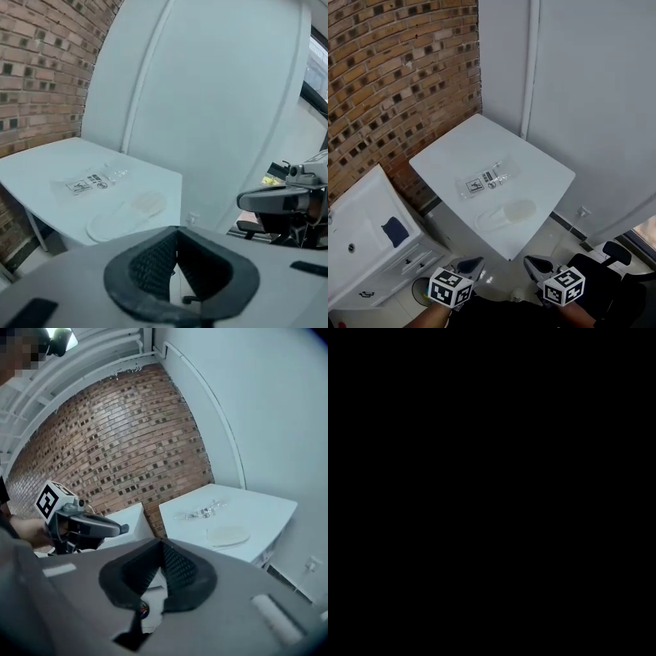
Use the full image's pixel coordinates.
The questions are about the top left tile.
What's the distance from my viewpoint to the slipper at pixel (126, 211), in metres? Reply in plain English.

The range from the camera to the slipper at pixel (126, 211) is 0.385 m.

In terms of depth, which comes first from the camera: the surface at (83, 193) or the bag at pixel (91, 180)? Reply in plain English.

For the surface at (83, 193) versus the bag at pixel (91, 180), closer to the camera is the surface at (83, 193).

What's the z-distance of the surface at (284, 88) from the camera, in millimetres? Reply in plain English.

In this image, the depth of the surface at (284, 88) is roughly 539 mm.

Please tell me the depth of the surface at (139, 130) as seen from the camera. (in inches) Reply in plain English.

From the lens, the surface at (139, 130) is about 32.5 in away.

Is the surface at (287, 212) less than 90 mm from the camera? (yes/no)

No

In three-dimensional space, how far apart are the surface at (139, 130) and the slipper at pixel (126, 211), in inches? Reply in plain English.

The 3D distance between the surface at (139, 130) and the slipper at pixel (126, 211) comes to 22.9 in.

